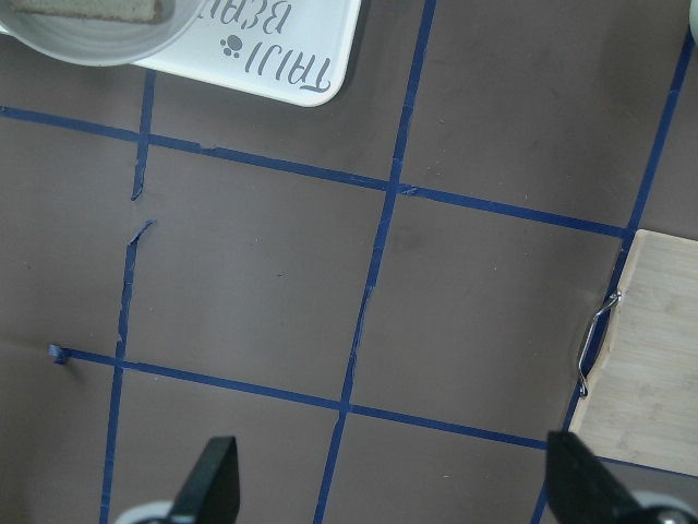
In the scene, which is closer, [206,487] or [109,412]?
[206,487]

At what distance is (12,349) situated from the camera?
540 millimetres

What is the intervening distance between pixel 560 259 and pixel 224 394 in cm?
37.3

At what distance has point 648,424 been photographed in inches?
20.48

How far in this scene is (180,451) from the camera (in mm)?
560

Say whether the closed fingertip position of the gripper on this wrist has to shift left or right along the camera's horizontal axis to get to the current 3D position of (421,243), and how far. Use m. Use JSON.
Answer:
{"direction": "right", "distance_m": 0.057}

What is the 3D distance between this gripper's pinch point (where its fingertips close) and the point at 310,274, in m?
0.357

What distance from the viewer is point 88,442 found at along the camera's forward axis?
562mm

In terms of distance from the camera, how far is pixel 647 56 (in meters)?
0.455

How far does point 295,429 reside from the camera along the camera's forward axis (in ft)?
1.799

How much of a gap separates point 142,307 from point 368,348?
0.776 feet

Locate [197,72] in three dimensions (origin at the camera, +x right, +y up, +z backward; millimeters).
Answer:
(-142, 175, -469)

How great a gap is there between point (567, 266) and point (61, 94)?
51.5 cm

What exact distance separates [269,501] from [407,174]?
0.390 metres

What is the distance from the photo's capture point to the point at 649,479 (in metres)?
0.537

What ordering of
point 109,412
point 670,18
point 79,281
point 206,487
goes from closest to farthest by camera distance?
point 206,487 < point 670,18 < point 79,281 < point 109,412

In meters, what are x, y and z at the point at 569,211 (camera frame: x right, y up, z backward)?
(0.210, 0.049, -0.488)

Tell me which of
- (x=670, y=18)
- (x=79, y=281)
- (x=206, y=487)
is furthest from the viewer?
(x=79, y=281)

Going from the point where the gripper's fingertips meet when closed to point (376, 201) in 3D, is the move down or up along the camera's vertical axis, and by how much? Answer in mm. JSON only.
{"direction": "up", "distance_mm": 117}

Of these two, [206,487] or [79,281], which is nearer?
[206,487]

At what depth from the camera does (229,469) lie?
0.449 feet

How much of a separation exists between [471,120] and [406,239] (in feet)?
0.417

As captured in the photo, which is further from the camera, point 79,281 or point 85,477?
point 85,477

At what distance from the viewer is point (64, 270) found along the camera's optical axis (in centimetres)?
51.6

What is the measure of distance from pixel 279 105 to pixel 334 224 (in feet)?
0.404

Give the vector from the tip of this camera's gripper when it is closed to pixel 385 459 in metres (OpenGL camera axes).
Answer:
(0.025, -0.157, -0.392)

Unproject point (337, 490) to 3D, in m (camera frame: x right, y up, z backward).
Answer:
(-0.015, -0.253, -0.562)
